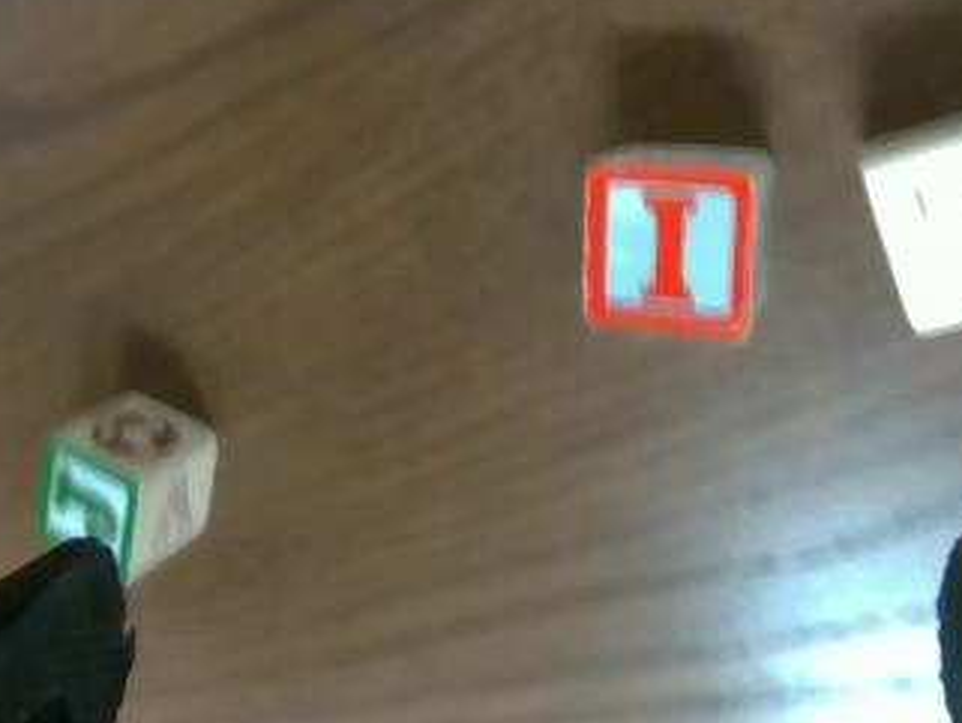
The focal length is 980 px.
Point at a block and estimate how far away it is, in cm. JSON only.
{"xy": [130, 454], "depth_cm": 23.6}
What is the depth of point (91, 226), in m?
0.254
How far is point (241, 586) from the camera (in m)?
0.261
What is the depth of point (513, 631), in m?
0.234
